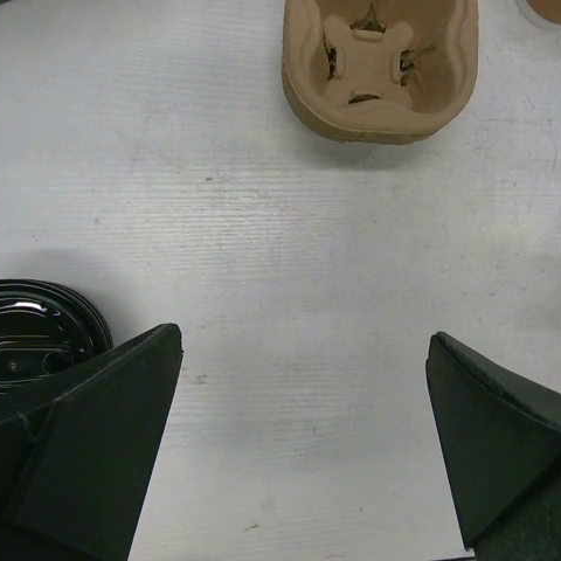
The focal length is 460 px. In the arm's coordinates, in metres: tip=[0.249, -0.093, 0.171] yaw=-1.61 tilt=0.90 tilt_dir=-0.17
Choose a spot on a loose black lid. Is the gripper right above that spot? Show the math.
Loose black lid: at (22, 344)
Where the gripper would land: (276, 313)
Offset right in the image: about -0.138 m
Offset up in the image: about -0.014 m
Image right, in the arm's axes = (cos(yaw), sin(yaw)) = (cos(-1.61), sin(-1.61)) = (-0.039, -0.999)
Image up, in the arm's axes = (-sin(yaw), cos(yaw)) = (0.999, -0.039)
Move = offset right * image right + offset up * image up = -0.138 * (-0.039, -0.999) + (-0.014) * (0.999, -0.039) = (-0.009, 0.138) m
Goal = tip + move = (0.249, -0.093) + (-0.009, 0.138) = (0.240, 0.045) m
Distance to move = sqrt((-0.009)^2 + 0.138^2) = 0.138 m
Lined up (within 0.02 m)? 0.138 >= 0.02, so no
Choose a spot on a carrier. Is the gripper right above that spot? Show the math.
Carrier: at (379, 64)
Where the gripper would land: (276, 313)
Offset right in the image: about 0.062 m
Offset up in the image: about 0.157 m
Image right, in the arm's axes = (cos(yaw), sin(yaw)) = (cos(-1.61), sin(-1.61)) = (-0.039, -0.999)
Image up, in the arm's axes = (-sin(yaw), cos(yaw)) = (0.999, -0.039)
Move = offset right * image right + offset up * image up = 0.062 * (-0.039, -0.999) + 0.157 * (0.999, -0.039) = (0.154, -0.068) m
Goal = tip + move = (0.249, -0.093) + (0.154, -0.068) = (0.403, -0.161) m
Distance to move = sqrt(0.154^2 + (-0.068)^2) = 0.168 m
Lined up (within 0.02 m)? 0.168 >= 0.02, so no
